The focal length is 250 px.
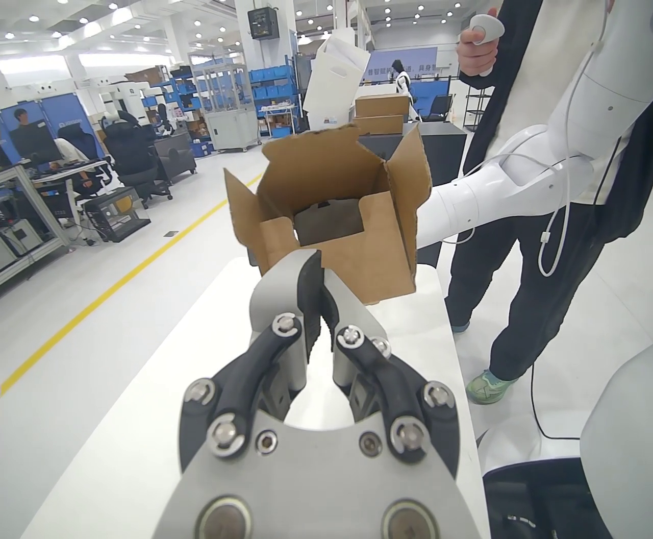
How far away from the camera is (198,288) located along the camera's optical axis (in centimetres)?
171.6

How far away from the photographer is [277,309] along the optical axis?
99 millimetres

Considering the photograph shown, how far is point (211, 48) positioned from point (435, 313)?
26.349 feet

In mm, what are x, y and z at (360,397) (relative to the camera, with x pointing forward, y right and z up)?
(83, 14, -43)

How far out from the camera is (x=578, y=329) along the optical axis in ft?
3.857

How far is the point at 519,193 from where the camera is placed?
1.151 feet

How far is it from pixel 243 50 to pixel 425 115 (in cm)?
454.2

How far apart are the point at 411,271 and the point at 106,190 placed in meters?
4.202

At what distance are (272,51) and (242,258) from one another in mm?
7132

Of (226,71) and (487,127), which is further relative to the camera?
(226,71)

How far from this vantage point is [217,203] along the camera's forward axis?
3025 mm

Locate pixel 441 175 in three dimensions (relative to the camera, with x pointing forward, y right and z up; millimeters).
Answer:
(986, 505, 396)

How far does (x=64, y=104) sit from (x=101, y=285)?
467.1 centimetres

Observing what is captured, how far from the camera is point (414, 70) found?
5456mm

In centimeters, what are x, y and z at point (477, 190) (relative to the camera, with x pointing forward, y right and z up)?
(36.7, 24.5, 12.6)

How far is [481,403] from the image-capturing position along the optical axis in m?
0.970

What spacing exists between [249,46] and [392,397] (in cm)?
778.6

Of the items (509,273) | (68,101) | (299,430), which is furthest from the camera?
(68,101)

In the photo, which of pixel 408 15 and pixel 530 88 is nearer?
pixel 530 88

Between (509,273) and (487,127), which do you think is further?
(509,273)

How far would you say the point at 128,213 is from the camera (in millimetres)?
2564

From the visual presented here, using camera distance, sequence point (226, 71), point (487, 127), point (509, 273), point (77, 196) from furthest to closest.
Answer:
point (226, 71), point (77, 196), point (509, 273), point (487, 127)

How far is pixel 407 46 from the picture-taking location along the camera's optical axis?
219.77 inches
